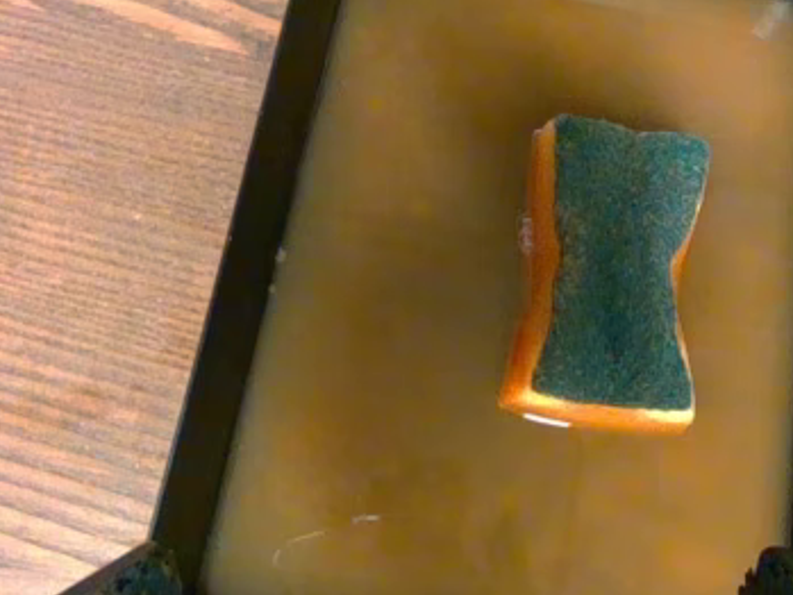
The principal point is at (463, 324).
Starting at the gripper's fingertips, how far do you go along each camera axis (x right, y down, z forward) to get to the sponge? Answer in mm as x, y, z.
(39, -19, 114)

